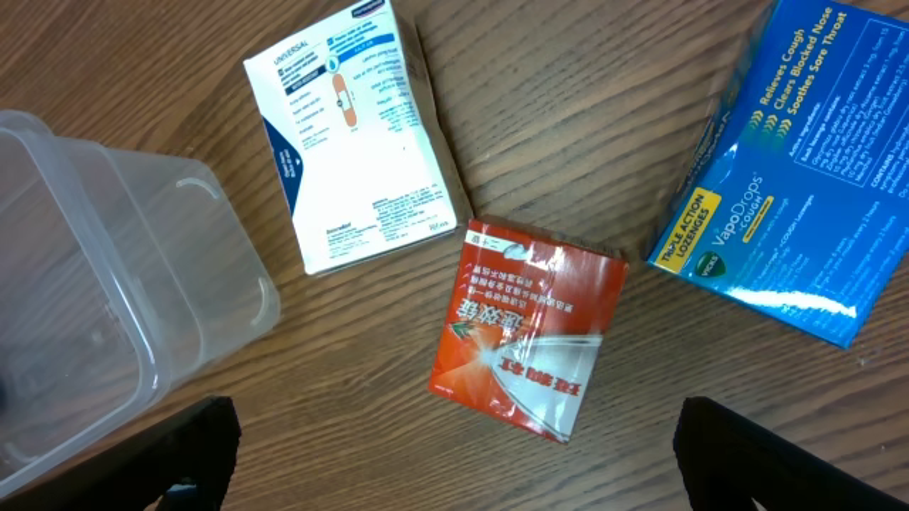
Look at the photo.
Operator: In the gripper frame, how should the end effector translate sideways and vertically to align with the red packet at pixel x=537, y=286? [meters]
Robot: 0.037 m to the right and 0.025 m down
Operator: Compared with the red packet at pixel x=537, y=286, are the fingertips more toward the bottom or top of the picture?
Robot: Bottom
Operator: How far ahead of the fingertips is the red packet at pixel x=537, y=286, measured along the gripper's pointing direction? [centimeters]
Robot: Approximately 10.5 cm
